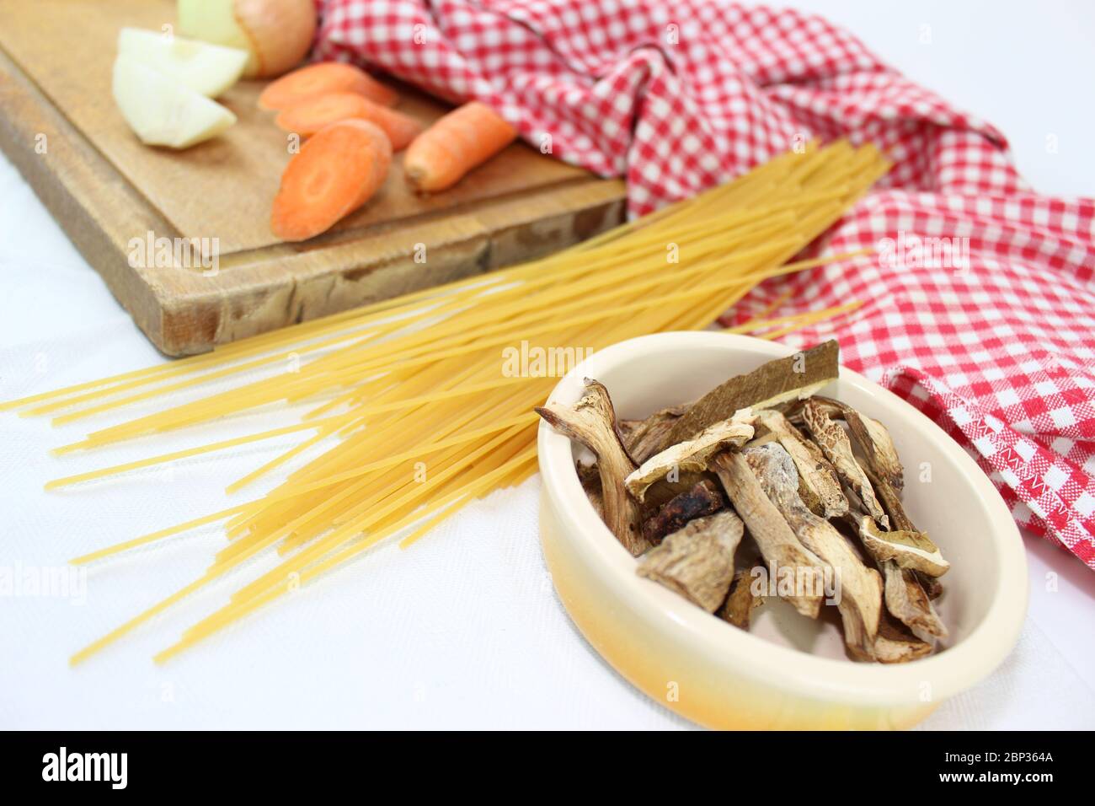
* **the peeled onion piece near (185, 59) depth value (metres):** 0.514
* **depth reading for the carrot slice near (347, 111) (metres):** 0.519
* **lens-to-cream ceramic bowl distance (metres):** 0.373
* **foreground pick, the surface at (793, 330) vs the dried mushroom slice near (825, 546):** dried mushroom slice near (825, 546)
* **measured depth of the surface at (554, 643) (metres):** 0.373
* **range to the surface at (381, 48) (metres):** 0.561
